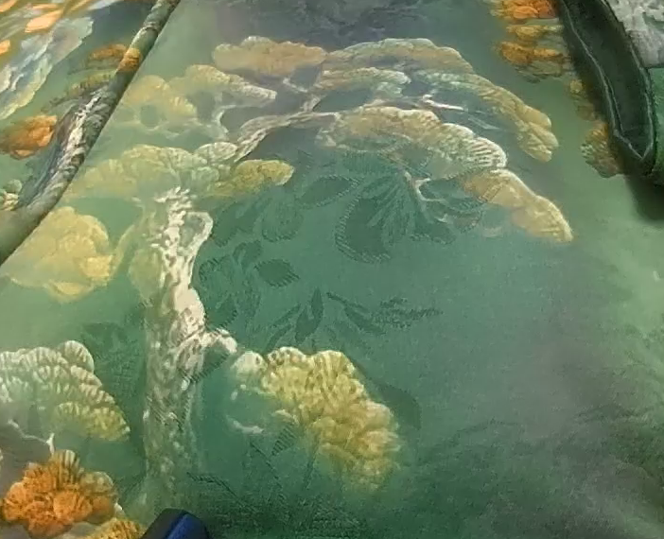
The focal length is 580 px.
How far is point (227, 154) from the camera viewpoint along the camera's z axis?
0.14 metres

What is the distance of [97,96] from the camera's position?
0.559ft

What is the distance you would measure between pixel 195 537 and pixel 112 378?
0.04m

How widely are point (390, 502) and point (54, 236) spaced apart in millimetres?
103

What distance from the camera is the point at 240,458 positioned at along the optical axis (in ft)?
0.31

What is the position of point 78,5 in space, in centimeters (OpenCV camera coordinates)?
(-20.8, -21.0, 39.3)

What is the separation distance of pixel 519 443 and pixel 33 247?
0.12 metres

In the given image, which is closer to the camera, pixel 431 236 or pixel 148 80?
pixel 431 236

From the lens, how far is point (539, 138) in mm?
125

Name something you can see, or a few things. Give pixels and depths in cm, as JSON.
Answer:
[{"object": "large green brocade garment", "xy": [419, 333], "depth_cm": 9.8}]

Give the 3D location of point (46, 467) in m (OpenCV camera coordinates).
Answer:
(-0.059, 0.036, 0.101)

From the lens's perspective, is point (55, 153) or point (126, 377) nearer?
point (126, 377)

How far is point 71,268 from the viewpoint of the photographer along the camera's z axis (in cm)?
12.5

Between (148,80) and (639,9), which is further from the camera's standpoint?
(148,80)

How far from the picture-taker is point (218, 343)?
10.6 cm

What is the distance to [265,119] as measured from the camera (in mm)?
144

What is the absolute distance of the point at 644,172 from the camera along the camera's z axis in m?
0.11

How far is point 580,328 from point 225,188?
0.08 m
